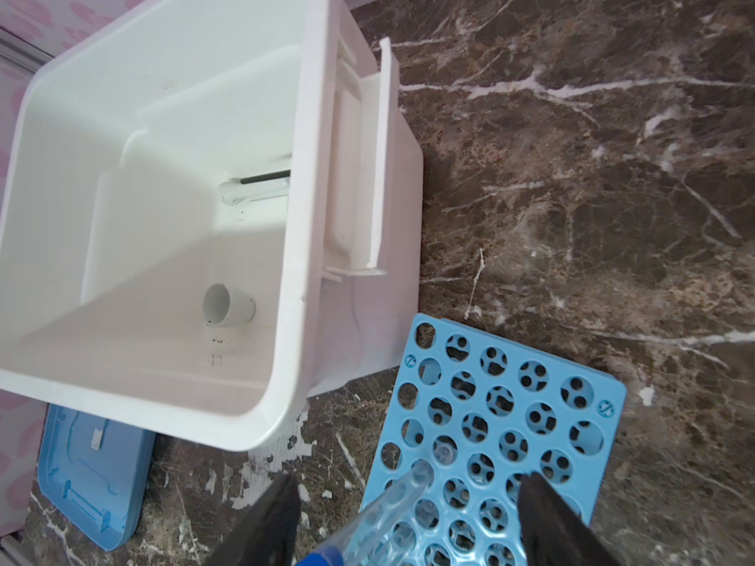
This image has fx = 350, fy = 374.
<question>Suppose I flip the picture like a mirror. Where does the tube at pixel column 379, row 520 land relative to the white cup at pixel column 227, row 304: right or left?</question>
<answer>left</answer>
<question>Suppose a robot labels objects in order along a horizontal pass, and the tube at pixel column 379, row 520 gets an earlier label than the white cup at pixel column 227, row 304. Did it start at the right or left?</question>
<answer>right</answer>
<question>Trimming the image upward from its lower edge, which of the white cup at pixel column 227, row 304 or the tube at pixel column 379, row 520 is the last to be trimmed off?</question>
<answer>the white cup</answer>
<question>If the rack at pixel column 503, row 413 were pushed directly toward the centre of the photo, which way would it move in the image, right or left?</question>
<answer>left</answer>
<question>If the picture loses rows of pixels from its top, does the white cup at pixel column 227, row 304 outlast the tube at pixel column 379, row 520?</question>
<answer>no</answer>
